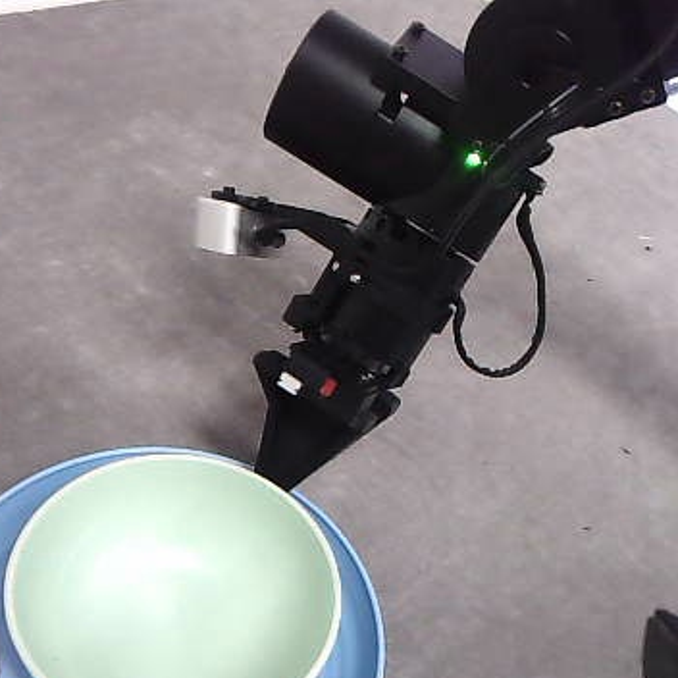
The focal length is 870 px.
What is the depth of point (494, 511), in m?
0.503
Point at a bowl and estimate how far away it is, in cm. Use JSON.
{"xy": [170, 592], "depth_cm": 39.3}
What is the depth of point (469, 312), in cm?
63.1
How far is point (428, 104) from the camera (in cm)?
36.6
